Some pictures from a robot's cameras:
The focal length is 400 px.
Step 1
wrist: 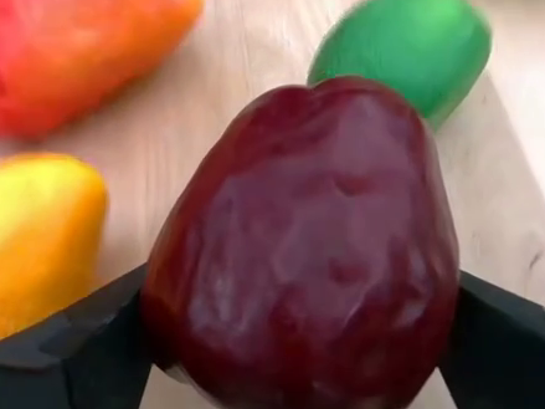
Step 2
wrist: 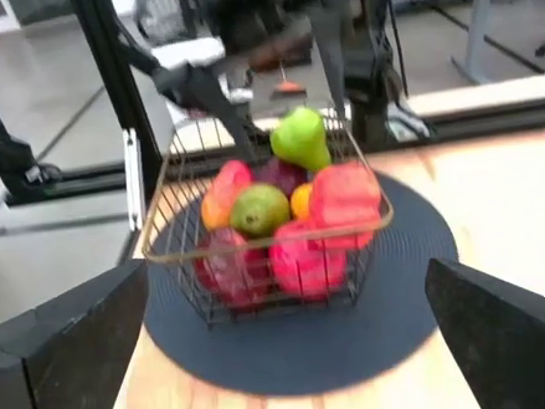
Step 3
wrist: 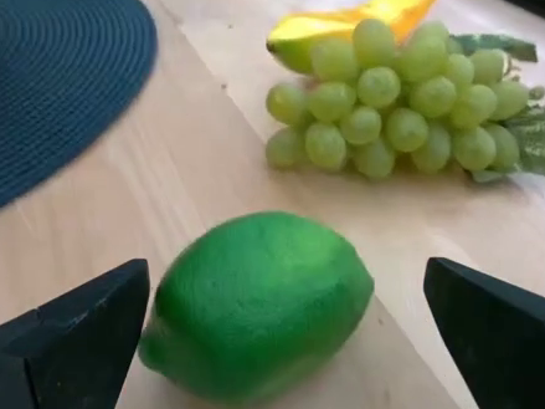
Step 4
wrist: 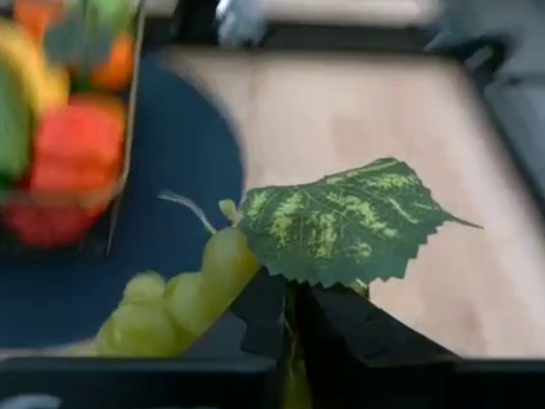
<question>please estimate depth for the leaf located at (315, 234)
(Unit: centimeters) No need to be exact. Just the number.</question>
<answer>9</answer>
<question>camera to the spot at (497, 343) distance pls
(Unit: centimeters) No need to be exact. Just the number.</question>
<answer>36</answer>
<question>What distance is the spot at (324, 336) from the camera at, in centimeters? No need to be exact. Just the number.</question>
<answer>7</answer>
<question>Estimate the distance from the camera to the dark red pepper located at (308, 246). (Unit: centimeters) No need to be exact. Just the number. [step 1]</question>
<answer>7</answer>
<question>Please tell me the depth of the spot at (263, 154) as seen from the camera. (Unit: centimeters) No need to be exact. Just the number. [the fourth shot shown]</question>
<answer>44</answer>
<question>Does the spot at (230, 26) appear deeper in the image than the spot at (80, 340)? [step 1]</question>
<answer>Yes.</answer>
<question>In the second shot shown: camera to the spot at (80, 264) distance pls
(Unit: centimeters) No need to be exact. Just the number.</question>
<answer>174</answer>
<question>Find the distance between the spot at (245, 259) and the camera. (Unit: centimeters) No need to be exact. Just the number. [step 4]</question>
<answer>11</answer>
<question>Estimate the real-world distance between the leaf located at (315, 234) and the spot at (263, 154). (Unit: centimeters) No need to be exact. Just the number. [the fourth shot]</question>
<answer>35</answer>
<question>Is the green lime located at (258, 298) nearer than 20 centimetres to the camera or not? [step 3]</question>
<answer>Yes.</answer>
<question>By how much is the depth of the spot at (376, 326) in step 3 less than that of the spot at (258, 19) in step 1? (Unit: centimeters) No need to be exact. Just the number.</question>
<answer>4</answer>
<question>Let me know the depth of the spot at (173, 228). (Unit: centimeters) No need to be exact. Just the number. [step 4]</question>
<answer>37</answer>
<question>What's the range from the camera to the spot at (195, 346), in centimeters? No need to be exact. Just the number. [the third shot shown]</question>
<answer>10</answer>
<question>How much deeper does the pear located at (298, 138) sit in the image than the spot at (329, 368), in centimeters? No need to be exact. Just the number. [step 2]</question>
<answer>13</answer>
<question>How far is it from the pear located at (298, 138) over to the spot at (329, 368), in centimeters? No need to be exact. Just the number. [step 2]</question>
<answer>26</answer>
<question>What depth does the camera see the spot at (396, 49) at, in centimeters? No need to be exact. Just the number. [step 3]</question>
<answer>18</answer>
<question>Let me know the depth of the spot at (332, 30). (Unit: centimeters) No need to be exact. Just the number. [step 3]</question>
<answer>21</answer>
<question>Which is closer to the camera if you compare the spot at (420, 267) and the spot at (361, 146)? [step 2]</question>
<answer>spot at (420, 267)</answer>
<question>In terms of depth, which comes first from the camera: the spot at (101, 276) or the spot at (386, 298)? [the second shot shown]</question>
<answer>spot at (101, 276)</answer>
